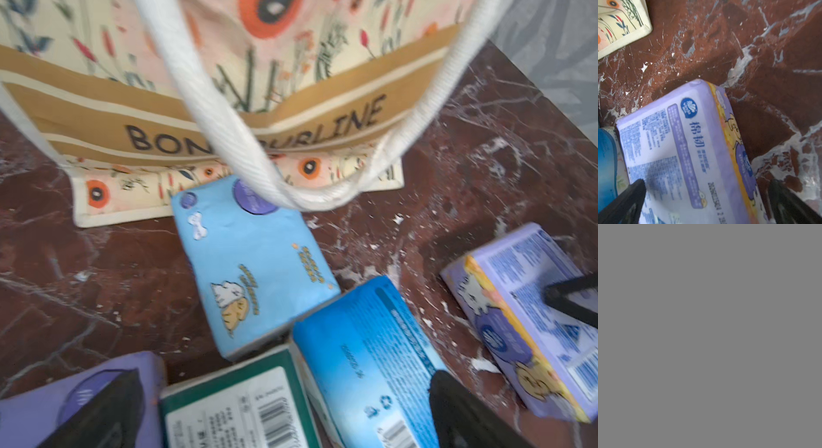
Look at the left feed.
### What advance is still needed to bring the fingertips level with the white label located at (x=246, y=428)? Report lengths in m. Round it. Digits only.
0.04

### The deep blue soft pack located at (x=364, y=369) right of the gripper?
yes

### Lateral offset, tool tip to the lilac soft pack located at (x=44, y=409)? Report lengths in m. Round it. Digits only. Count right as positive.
-0.14

